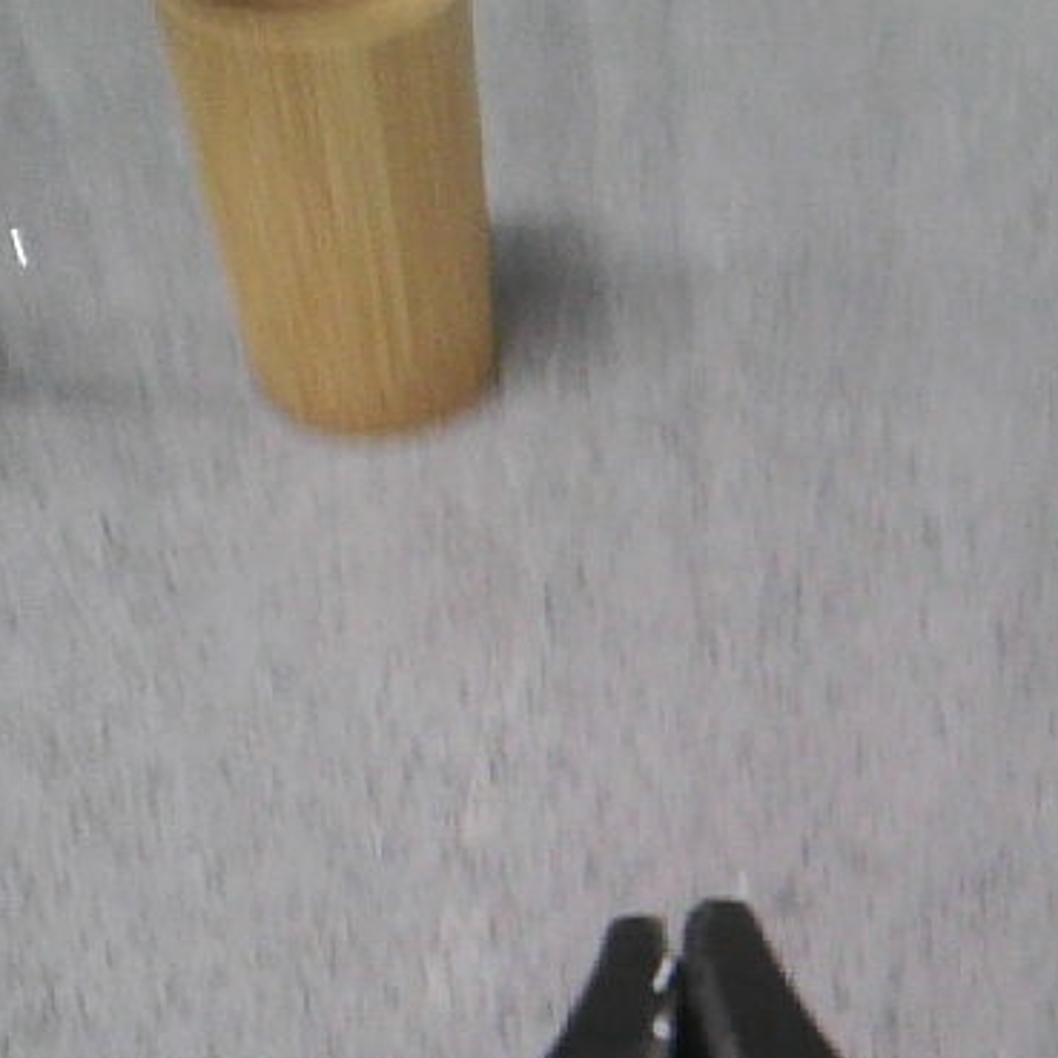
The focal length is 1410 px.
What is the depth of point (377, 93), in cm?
34.9
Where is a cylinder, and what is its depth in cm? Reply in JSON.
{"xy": [331, 104], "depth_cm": 34.6}
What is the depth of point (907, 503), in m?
0.43
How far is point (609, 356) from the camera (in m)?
0.47
